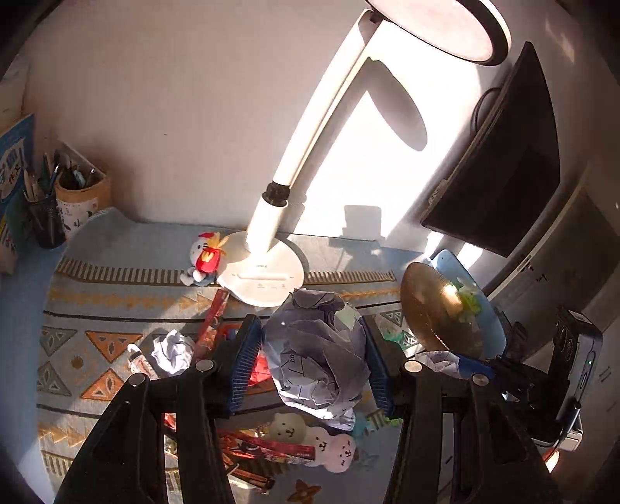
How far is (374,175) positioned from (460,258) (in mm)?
813

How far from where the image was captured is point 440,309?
53.4 centimetres

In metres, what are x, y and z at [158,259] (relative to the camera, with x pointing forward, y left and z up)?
(0.319, 0.231, -0.001)

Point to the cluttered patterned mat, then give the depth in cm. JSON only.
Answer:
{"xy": [116, 294], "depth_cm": 24.7}

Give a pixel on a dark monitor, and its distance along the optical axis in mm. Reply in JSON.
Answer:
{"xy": [500, 166], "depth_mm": 389}

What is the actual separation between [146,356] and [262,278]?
21.1 cm

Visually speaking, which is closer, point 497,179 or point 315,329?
point 315,329

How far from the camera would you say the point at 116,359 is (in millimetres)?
195

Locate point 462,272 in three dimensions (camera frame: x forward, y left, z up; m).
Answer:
(0.664, -0.506, -0.042)

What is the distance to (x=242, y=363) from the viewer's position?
85mm

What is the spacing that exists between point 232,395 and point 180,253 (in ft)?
1.10

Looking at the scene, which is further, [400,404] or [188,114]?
[188,114]

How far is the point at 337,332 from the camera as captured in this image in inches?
4.03

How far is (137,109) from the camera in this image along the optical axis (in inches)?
8.63

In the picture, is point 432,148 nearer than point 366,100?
No

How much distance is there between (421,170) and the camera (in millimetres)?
487

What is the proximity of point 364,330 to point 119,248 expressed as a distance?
14.75 inches

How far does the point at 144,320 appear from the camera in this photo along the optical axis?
0.815 ft

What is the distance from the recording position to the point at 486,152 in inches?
13.73
